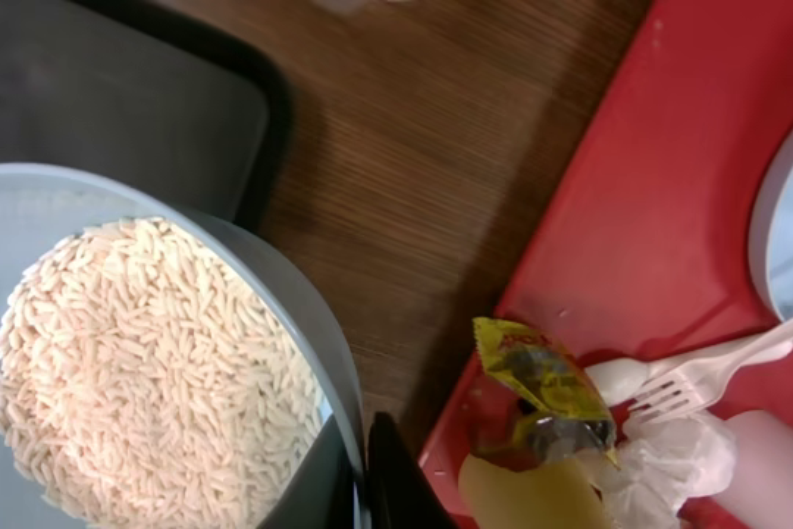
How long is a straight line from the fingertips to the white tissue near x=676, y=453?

27.2cm

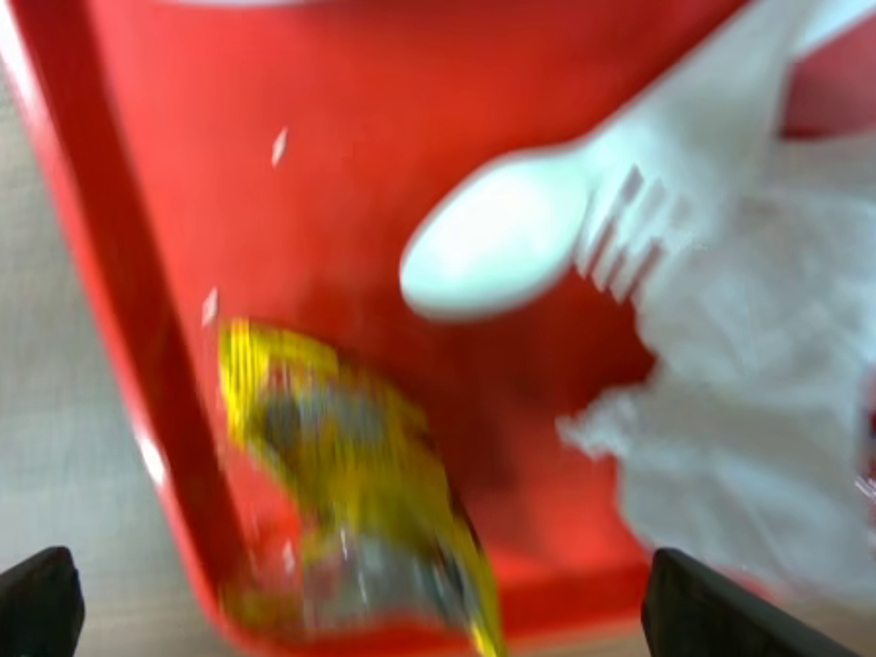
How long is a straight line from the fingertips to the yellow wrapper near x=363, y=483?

4.9cm

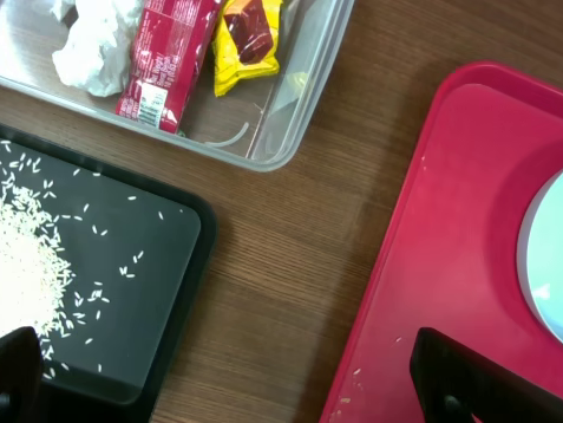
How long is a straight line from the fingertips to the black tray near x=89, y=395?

25.0cm

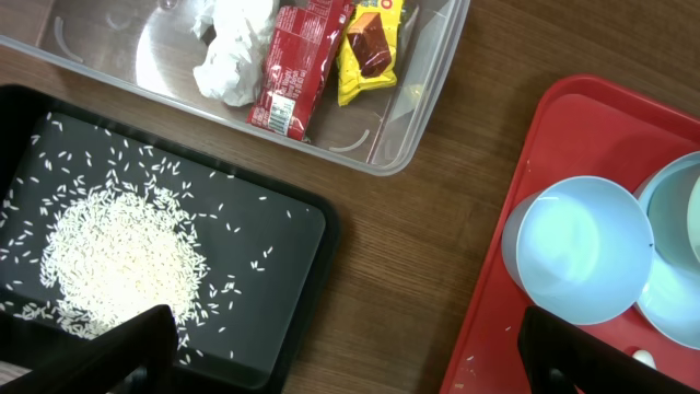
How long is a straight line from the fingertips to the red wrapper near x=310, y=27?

22.6cm

